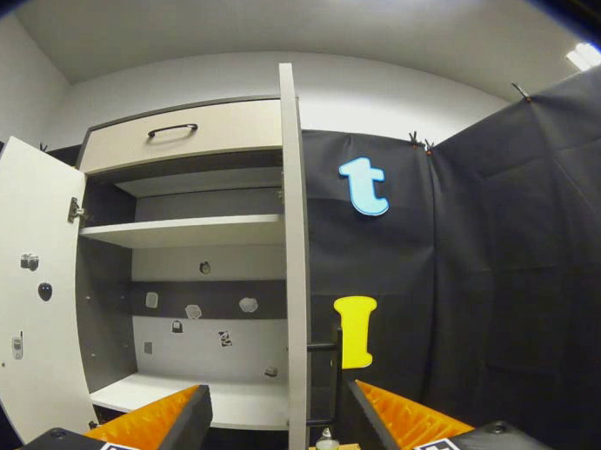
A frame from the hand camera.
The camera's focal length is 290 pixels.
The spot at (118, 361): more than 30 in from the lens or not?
nope
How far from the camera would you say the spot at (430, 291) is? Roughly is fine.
37 in
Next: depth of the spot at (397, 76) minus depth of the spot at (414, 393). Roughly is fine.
35 in
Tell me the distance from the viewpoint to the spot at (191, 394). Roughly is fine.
4 in
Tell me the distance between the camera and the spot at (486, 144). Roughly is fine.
32 in
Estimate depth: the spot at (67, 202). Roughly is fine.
15 in
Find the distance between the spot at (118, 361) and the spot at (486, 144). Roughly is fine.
53 in
